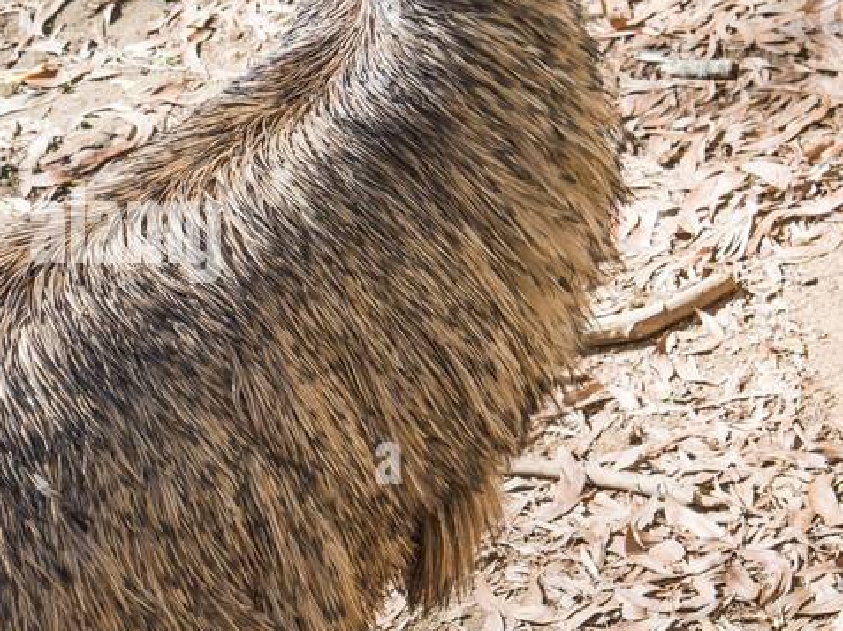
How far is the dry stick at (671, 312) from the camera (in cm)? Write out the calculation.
Edge pixels: (581, 349), (742, 284)
True size ≈ 41.9 cm
Size in pixels = sqrt((742 - 581)^2 + (349 - 284)^2) = 174 px
Focal length ≈ 2300 px
Distance = focal length * true size / size in pixels = 2300 * 41.9 / 174 = 553.9 cm
